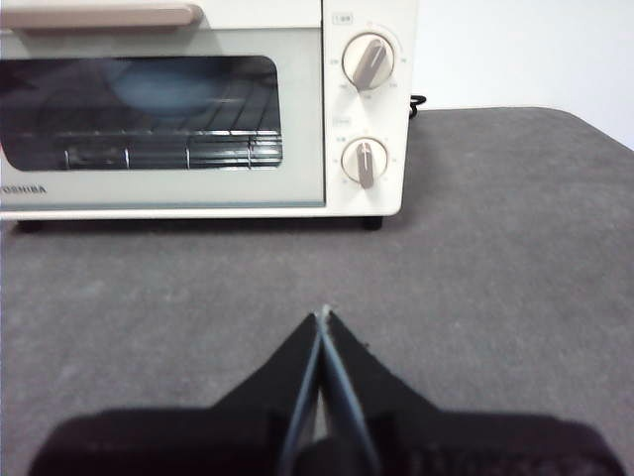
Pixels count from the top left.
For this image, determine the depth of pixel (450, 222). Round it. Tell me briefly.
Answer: 43 centimetres from the camera.
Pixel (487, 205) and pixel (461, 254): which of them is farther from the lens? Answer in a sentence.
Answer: Pixel (487, 205) is deeper.
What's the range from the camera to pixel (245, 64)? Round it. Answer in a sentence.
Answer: Pixel (245, 64) sits about 32 centimetres away.
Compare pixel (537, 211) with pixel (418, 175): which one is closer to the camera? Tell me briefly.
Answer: pixel (537, 211)
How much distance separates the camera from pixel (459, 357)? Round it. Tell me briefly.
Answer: Around 28 centimetres.
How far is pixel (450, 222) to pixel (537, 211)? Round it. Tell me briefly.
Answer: About 9 centimetres, straight-line.
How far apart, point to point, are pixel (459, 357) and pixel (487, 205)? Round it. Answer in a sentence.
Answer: They're about 22 centimetres apart.
